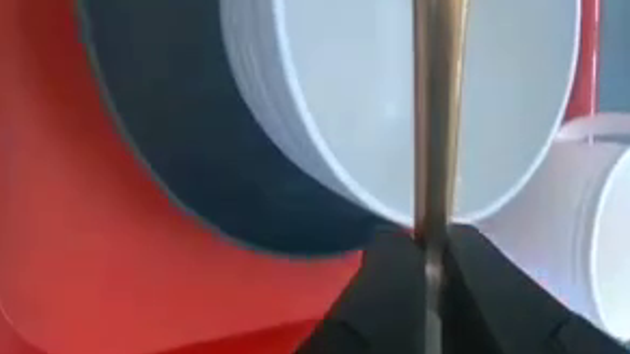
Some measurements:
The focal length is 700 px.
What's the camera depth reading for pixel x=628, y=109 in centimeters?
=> Roughly 237.9 centimetres.
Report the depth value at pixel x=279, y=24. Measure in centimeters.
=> Roughly 18.0 centimetres.
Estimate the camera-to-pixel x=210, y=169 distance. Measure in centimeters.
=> Roughly 23.3 centimetres.
